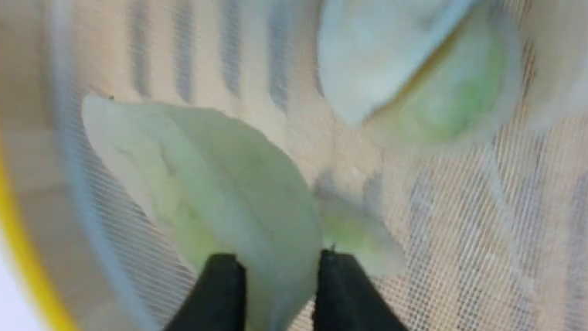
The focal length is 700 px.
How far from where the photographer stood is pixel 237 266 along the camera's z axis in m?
0.109

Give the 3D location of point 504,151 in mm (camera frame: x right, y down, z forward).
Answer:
(58, -4, 194)

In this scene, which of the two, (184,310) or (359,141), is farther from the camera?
(359,141)

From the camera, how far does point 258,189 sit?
125mm

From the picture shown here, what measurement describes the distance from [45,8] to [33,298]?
3.01 inches

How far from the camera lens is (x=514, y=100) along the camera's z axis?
19.1 cm

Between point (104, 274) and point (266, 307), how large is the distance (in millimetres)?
95

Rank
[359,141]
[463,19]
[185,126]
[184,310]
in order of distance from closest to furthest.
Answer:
[184,310] → [185,126] → [463,19] → [359,141]

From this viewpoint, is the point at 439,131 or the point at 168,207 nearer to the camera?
the point at 168,207

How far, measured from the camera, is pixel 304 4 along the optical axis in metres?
0.193

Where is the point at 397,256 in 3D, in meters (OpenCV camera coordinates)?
(0.029, 0.026, 0.201)

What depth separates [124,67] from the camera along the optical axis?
0.203m

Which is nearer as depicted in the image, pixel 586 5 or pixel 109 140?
pixel 109 140

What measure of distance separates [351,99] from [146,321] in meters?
0.086

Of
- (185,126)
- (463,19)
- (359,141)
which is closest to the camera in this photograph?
(185,126)

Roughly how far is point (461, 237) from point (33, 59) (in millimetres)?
127

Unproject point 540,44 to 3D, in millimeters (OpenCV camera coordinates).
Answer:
(65, -32, 186)

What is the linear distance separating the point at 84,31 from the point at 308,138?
0.237ft

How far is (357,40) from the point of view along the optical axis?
180mm

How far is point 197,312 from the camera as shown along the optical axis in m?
0.093

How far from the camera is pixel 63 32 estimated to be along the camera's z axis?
194 mm

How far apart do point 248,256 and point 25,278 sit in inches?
3.25

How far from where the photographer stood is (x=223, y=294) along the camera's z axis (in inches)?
3.87
